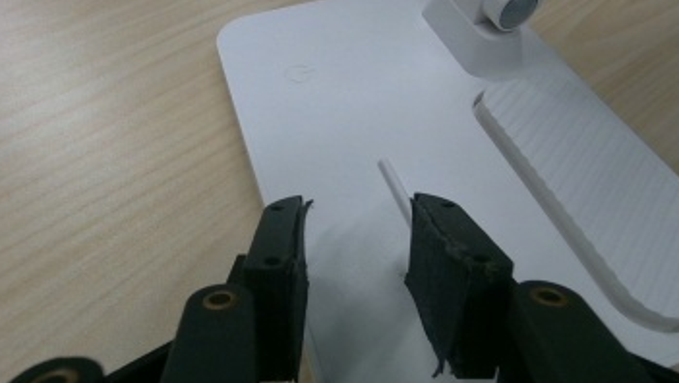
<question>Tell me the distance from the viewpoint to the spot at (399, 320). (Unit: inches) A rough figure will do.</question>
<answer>4 in</answer>
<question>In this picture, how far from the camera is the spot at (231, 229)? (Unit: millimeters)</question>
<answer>135 mm</answer>
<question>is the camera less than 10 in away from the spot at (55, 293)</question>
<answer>Yes</answer>
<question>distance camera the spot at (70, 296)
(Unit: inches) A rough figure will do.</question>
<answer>5 in</answer>
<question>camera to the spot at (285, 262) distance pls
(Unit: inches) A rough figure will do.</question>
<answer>3 in</answer>
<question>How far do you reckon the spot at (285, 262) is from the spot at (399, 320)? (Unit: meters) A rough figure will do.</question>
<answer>0.04 m</answer>
